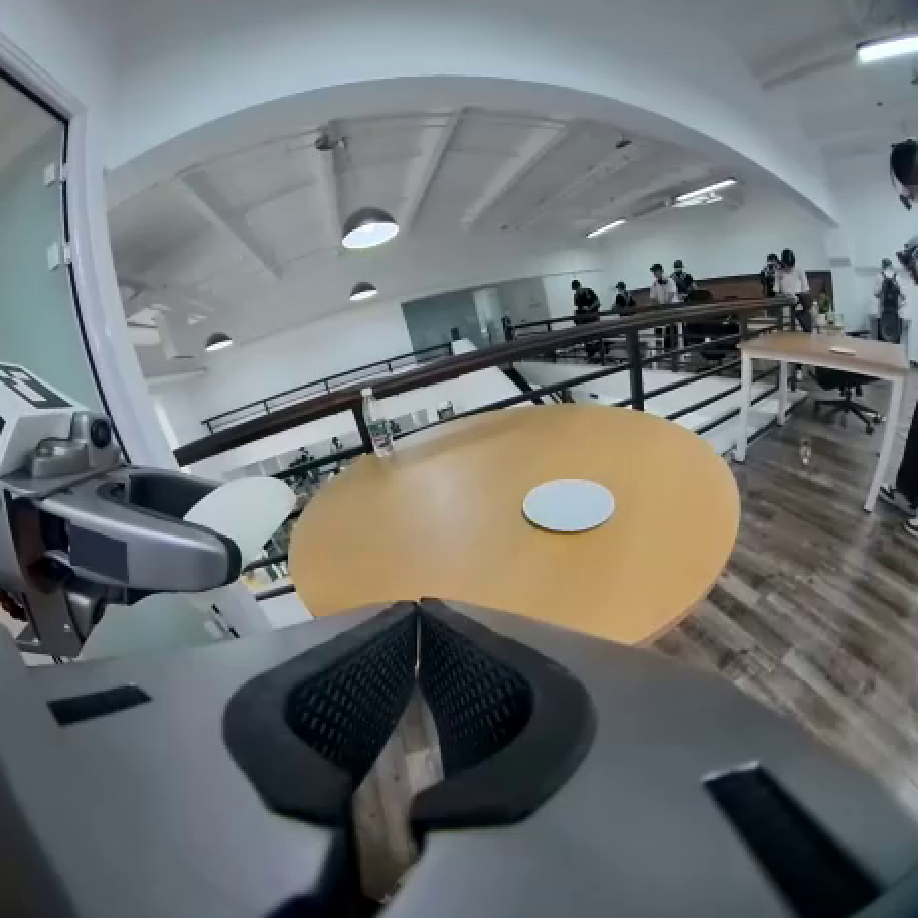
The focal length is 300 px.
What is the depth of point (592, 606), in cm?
31.8
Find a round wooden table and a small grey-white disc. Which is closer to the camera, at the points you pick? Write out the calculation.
Round wooden table: at (466, 514), depth ≈ 58.0 cm
Small grey-white disc: at (566, 506), depth ≈ 50.0 cm
Depths: 50.0 < 58.0
Answer: small grey-white disc
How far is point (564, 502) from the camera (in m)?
0.514
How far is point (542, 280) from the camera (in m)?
6.532
